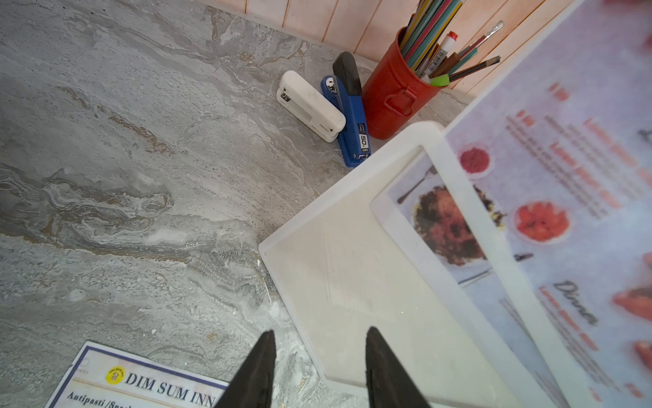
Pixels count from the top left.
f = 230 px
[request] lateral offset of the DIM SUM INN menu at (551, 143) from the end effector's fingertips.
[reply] Right 81 mm.
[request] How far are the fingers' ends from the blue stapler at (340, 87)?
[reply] Around 322 mm.
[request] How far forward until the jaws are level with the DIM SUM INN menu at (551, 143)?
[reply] Around 19 mm.
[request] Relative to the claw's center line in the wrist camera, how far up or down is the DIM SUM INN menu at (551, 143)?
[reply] Up 71 mm.
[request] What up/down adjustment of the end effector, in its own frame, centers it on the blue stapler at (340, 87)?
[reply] Up 85 mm.
